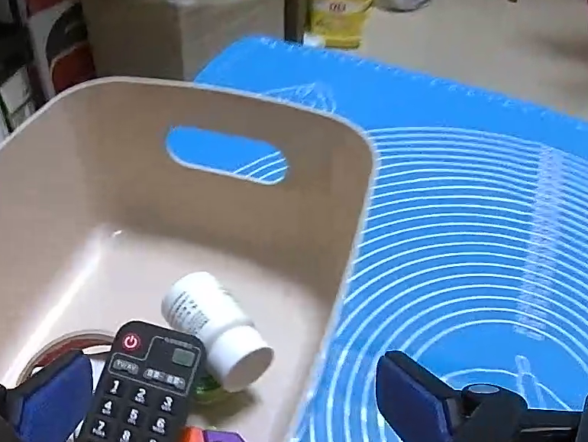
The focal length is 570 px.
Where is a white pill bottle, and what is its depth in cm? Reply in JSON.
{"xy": [197, 304], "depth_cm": 30.1}
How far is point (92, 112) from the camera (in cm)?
35.5
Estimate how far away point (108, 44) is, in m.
1.09
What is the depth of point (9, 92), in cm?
106.8
